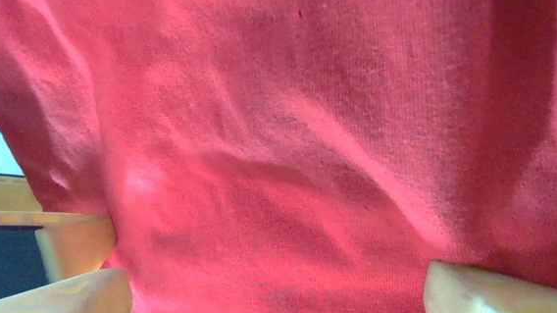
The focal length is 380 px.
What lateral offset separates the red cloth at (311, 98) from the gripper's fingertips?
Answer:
8mm to the right.
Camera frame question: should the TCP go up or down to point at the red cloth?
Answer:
Up.
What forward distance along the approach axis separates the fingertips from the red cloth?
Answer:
~16mm.
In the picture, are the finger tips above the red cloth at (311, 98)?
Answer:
No.
